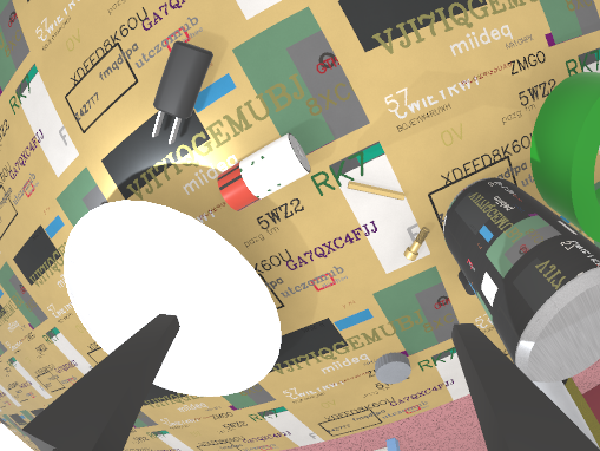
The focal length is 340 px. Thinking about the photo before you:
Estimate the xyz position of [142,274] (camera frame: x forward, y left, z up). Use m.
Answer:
(0.250, 0.128, -0.039)

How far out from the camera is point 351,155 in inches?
7.88

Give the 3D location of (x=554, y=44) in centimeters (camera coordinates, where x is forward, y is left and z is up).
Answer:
(15.1, -16.1, 12.1)

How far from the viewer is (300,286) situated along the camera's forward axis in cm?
24.4

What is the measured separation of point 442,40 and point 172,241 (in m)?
0.223

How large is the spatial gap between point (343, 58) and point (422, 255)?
0.142 m

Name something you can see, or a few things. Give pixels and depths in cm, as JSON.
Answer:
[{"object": "can", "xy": [538, 280], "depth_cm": 10.7}, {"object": "battery", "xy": [263, 172], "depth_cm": 18.3}, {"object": "charger", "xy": [180, 84], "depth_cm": 17.5}, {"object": "bowl", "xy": [172, 276], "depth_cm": 24.7}, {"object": "cap", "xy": [393, 367], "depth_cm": 26.0}, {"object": "bolt", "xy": [416, 244], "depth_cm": 21.3}]

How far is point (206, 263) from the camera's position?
0.238m

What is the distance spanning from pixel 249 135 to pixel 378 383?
0.798ft

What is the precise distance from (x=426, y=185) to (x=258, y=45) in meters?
0.136

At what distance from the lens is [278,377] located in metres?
0.291

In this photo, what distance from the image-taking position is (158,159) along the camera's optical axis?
21.3 centimetres

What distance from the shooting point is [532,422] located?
0.210 feet

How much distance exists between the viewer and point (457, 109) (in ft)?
0.591

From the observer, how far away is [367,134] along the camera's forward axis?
194 millimetres
